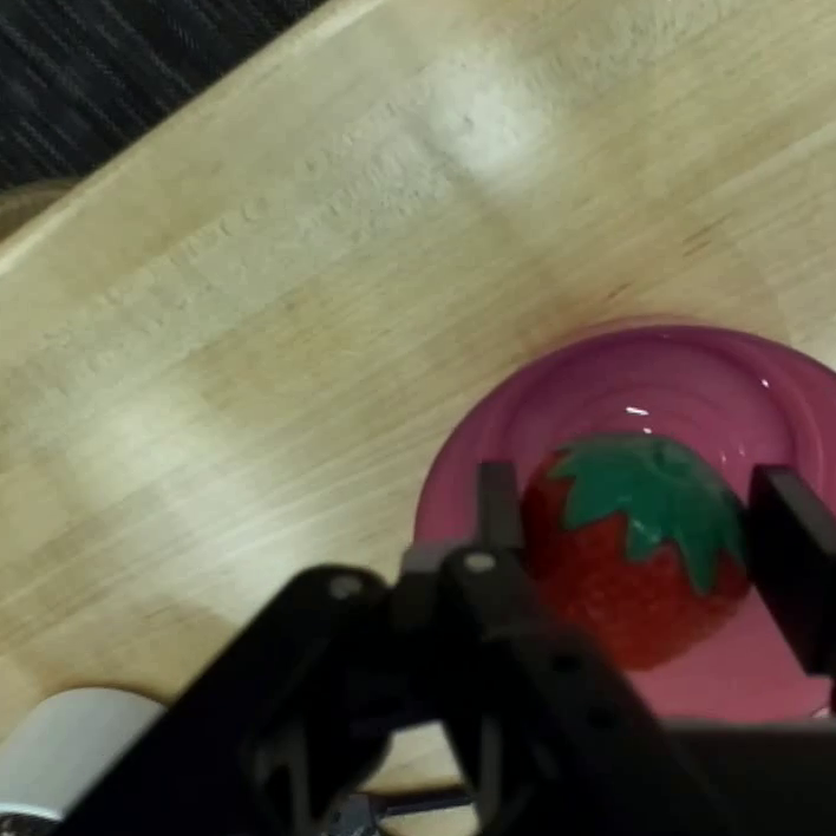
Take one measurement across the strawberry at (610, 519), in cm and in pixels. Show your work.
True size ≈ 4.3 cm
Opposite edges: (543, 461), (727, 619)
Size in pixels = √((727 - 543)² + (619 - 461)²) = 243 px
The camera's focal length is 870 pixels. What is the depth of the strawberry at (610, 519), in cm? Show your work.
Depth = focal length · true size / size in pixels = 870 · 4.3 / 243 = 15.4 cm
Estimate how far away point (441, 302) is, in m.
0.231
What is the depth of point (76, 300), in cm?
23.9
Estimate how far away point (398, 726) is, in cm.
11.8
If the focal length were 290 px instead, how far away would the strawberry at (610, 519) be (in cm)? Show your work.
Depth = focal length · true size / size in pixels = 290 · 4.3 / 243 = 5.1 cm
